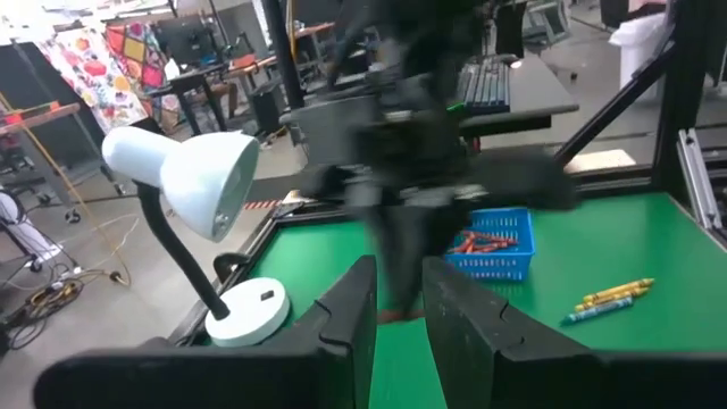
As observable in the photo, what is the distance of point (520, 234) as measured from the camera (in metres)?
0.564

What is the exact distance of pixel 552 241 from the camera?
56.3 centimetres

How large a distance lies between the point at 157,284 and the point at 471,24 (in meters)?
2.686

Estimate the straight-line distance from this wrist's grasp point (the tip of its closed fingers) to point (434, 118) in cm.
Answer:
12.7

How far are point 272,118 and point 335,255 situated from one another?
3989mm

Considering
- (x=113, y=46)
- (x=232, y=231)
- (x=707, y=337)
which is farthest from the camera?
(x=113, y=46)

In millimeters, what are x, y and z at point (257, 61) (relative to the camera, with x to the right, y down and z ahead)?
(-1331, -1776, 4456)

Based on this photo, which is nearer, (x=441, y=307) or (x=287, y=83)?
(x=441, y=307)

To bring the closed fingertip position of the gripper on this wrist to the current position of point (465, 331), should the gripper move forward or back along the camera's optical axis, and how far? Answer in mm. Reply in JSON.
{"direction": "back", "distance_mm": 39}

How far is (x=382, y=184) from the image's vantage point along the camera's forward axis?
0.757 ft

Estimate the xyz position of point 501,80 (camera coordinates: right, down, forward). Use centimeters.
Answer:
(40.6, -38.6, 110.5)

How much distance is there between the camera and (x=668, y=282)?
0.450 m

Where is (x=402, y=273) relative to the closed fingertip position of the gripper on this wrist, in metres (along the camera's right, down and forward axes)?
(0.013, 0.022, 0.124)

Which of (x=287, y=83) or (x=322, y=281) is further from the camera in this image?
(x=287, y=83)

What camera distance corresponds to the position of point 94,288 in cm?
253.9

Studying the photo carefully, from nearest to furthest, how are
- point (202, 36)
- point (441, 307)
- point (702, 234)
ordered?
point (441, 307), point (702, 234), point (202, 36)

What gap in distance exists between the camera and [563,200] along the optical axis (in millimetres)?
176

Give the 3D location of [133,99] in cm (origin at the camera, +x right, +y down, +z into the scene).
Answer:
(-292.0, -136.0, 456.4)

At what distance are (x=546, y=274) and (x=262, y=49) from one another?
15.620 feet

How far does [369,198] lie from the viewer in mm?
237

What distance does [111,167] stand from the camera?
398mm

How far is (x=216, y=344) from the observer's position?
0.527 metres

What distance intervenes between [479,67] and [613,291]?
1.034m

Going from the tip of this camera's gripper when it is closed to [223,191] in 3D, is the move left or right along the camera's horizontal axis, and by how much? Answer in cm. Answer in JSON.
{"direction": "left", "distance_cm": 15.8}

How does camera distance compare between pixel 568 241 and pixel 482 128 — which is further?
pixel 482 128

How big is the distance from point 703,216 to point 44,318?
3221 mm

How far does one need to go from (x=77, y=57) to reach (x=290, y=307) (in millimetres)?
5204
